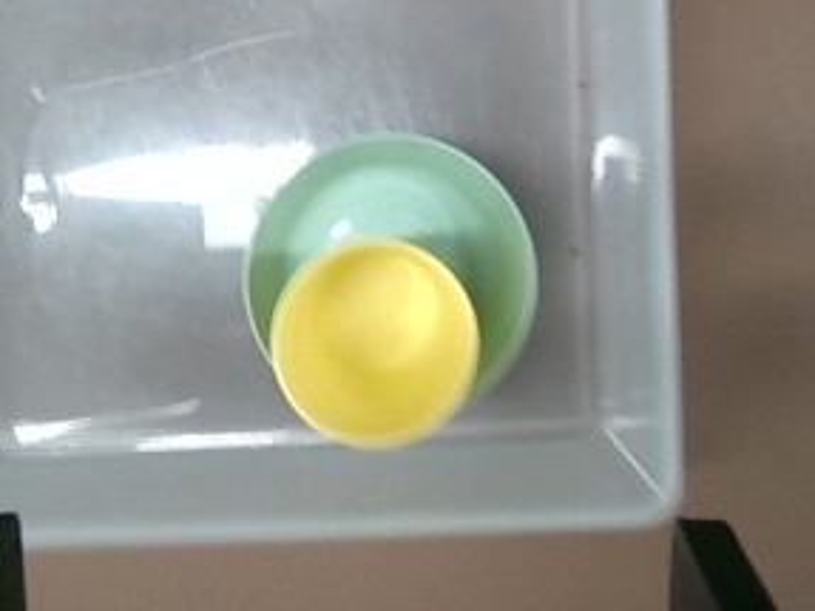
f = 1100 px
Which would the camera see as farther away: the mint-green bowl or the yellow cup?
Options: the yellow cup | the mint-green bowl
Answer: the mint-green bowl
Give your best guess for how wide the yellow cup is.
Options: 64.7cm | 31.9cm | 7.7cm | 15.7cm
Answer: 7.7cm
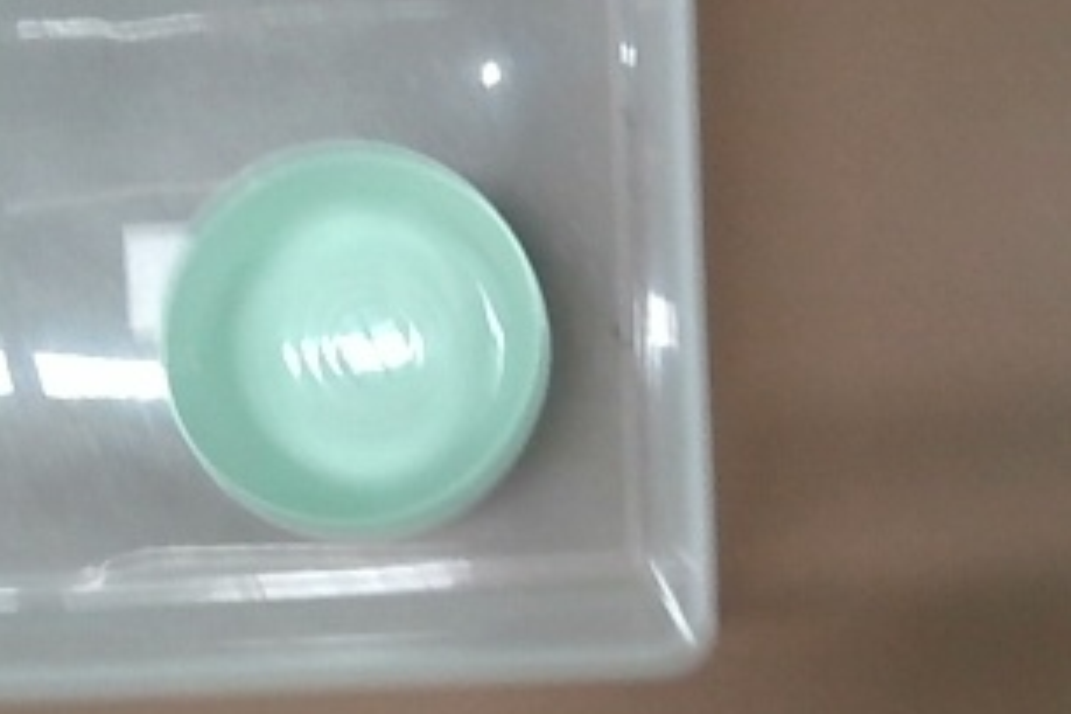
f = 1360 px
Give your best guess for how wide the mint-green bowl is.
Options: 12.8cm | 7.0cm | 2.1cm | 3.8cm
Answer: 12.8cm
